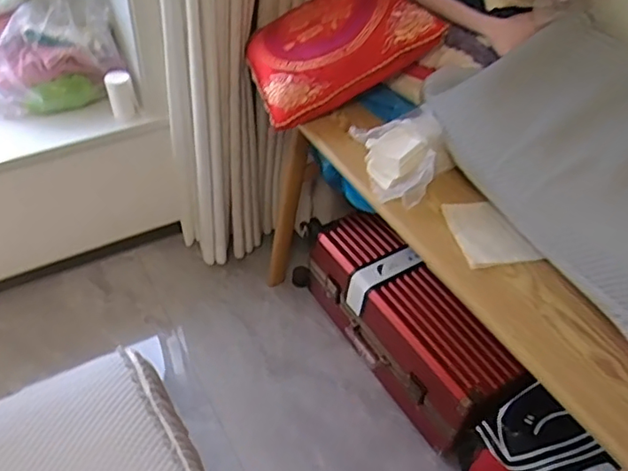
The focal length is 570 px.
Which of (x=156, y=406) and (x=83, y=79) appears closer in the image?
(x=156, y=406)

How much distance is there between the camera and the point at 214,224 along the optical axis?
170.9cm

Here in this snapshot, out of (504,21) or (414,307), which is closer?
(504,21)

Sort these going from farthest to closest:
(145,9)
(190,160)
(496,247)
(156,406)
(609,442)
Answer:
(190,160)
(145,9)
(496,247)
(156,406)
(609,442)

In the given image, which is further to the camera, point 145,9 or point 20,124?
point 20,124

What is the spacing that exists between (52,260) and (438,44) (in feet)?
4.246

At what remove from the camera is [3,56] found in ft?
4.737

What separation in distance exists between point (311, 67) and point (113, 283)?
3.133ft

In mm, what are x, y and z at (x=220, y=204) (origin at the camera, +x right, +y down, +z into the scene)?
(-278, -93, 1664)

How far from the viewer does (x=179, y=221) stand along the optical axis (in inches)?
69.52

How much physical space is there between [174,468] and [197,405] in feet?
1.948

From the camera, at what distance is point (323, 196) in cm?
180.1

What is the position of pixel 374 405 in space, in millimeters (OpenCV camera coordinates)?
(160, 458, 1536)

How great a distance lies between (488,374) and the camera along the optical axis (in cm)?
132.6

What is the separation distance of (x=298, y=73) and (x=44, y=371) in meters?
1.073

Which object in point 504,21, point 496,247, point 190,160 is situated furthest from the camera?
point 190,160

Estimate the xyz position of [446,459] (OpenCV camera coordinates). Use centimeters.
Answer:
(32.5, 54.9, 141.5)

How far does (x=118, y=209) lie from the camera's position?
1713 millimetres

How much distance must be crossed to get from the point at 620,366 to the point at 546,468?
407 mm

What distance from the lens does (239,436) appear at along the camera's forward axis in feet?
4.678

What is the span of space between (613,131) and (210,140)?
0.935 meters

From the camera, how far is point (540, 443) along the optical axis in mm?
1188

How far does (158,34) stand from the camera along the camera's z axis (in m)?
1.345
